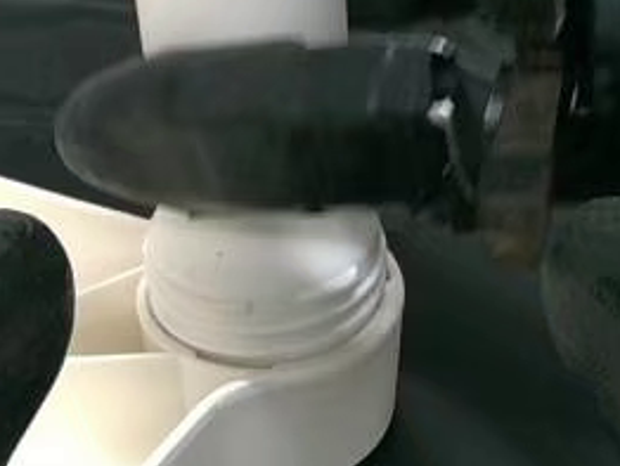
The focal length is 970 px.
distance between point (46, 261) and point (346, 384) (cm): 12.3
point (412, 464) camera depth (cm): 22.7
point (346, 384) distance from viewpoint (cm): 21.0
